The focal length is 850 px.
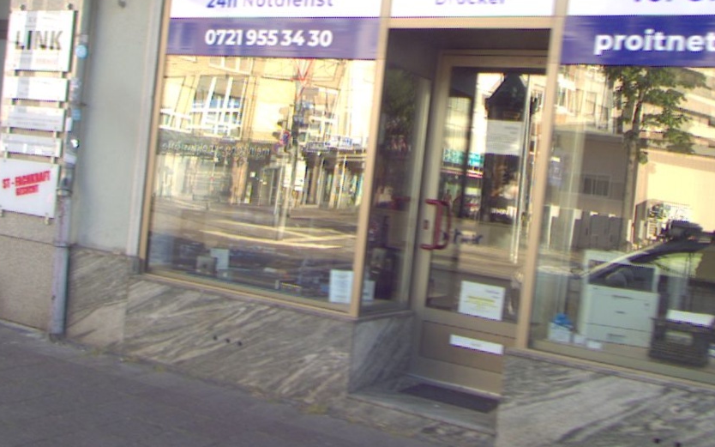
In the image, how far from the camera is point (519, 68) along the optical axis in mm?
5518

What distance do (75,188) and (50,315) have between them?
96 centimetres

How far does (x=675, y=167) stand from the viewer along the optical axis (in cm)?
1606

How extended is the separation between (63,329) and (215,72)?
2.21 m

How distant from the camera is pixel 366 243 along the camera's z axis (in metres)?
5.18

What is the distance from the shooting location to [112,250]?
618 centimetres

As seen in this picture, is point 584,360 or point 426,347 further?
point 426,347

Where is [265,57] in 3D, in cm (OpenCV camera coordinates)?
(-61, -105, 557)

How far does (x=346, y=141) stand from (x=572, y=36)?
4567 mm

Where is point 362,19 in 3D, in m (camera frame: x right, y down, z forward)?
(0.02, -1.21, 5.25)

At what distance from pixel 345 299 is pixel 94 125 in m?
2.38

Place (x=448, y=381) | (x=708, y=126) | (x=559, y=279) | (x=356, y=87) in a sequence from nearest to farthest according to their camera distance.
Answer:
(x=559, y=279)
(x=448, y=381)
(x=356, y=87)
(x=708, y=126)

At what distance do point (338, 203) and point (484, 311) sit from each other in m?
3.12

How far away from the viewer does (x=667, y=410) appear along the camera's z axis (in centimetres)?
429

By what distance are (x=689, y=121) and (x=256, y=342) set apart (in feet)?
33.3

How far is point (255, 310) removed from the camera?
18.0 ft

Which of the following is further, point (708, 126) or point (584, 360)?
point (708, 126)

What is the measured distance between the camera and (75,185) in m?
6.35

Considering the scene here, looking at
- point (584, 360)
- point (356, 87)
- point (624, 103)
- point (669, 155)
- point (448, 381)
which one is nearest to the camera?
point (584, 360)

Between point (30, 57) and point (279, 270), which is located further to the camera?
point (30, 57)

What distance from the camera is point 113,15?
6200 mm

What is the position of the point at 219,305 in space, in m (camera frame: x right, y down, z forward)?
(-0.92, 0.53, 5.60)

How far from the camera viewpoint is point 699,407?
422cm
